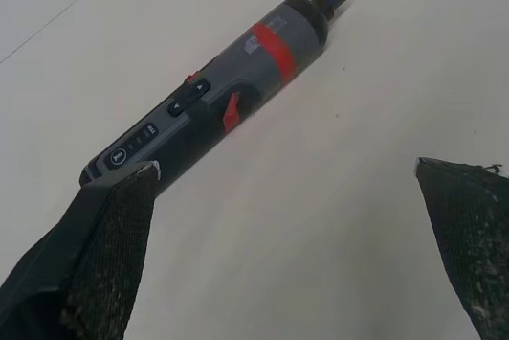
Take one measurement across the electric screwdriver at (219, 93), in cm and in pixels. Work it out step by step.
Actual size ~ 3.4 cm
Edges: (200, 70), (242, 119)
Size in pixels = sqrt((242 - 200)**2 + (119 - 70)**2) = 65 px
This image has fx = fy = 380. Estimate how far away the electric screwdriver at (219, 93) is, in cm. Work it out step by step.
Depth = focal length * actual size / size in pixels = 380 * 3.4 / 65 = 19.9 cm
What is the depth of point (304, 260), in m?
0.16
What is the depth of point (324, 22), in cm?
20.2
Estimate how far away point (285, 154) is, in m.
0.19
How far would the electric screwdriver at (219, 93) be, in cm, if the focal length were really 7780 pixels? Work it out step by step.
Depth = focal length * actual size / size in pixels = 7780 * 3.4 / 65 = 407.0 cm
